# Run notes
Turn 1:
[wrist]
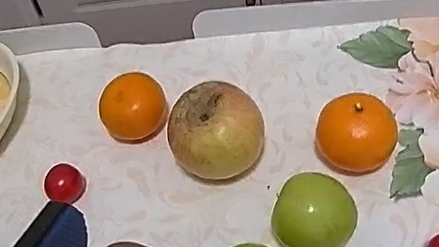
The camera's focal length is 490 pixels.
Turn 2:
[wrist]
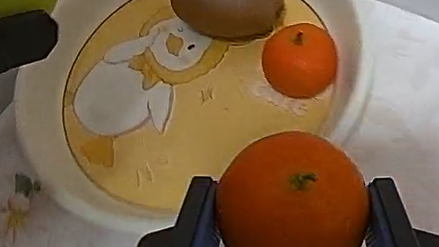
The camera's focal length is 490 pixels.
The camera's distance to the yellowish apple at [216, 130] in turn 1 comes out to 0.33 m.
